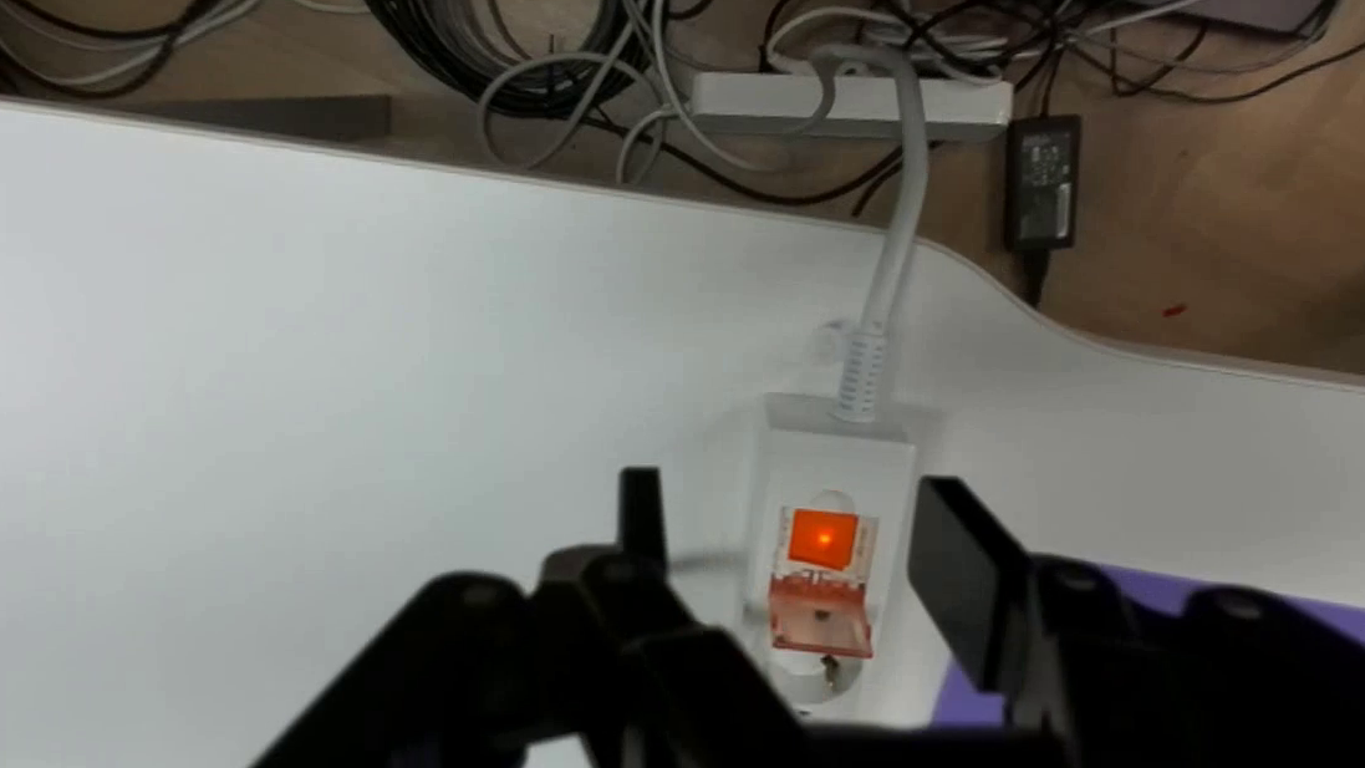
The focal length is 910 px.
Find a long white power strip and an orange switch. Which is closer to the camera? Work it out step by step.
Long white power strip: at (742, 102), depth ≈ 97.2 cm
Orange switch: at (819, 529), depth ≈ 31.5 cm
Compare the depths: 31.5 < 97.2
Closer: orange switch
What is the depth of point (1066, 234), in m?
1.03
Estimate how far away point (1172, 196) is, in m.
1.04
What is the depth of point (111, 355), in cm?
35.3
